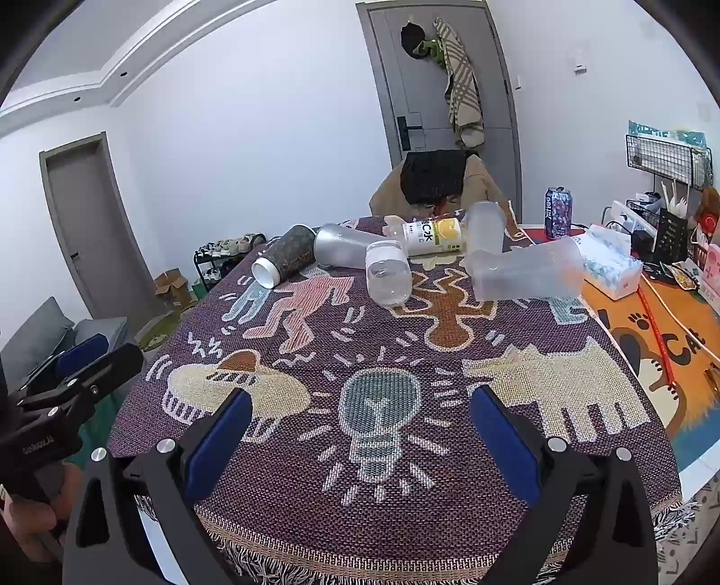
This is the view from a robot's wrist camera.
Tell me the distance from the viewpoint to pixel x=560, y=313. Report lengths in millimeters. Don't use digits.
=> two hundred ninety-five millimetres
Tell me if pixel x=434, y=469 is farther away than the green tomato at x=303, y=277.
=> no green tomato in this image
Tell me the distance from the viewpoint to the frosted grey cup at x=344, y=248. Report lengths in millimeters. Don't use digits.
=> four hundred eighty-seven millimetres
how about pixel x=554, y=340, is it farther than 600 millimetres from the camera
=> no
